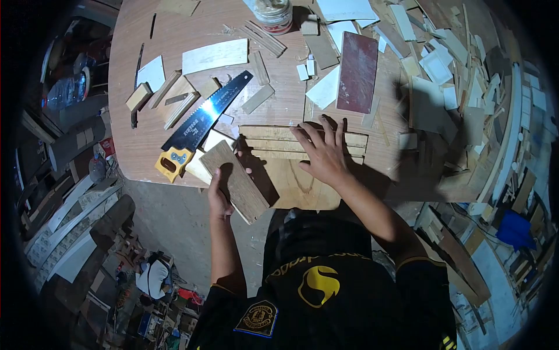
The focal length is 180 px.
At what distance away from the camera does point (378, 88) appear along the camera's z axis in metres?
0.40

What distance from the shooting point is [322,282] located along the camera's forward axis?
0.852ft

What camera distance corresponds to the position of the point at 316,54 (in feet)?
1.17

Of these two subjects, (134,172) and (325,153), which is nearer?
(325,153)

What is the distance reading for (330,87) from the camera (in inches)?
15.80

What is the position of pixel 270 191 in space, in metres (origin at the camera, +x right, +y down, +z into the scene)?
(-0.058, 0.032, 0.551)

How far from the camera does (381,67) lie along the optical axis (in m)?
0.37

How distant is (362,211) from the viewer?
370 mm

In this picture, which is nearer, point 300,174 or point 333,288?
point 333,288

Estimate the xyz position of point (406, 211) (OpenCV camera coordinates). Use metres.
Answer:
(1.200, 0.309, 1.532)

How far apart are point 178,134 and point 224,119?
0.515 ft

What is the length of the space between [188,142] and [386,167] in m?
0.61

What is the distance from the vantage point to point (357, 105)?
40.2cm

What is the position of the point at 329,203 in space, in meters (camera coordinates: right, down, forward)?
(0.132, 0.072, 0.572)

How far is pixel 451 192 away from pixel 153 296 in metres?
3.09

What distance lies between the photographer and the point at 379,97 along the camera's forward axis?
1.337 ft

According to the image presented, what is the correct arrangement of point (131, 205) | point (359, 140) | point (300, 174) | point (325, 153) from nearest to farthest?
point (325, 153)
point (359, 140)
point (300, 174)
point (131, 205)

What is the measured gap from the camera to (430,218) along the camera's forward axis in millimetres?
1451

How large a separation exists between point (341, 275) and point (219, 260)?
85.7 cm

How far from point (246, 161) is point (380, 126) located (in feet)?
1.32

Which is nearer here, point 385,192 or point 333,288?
point 333,288

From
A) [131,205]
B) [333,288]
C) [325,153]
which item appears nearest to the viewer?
[333,288]

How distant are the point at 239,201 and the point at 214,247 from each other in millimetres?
133
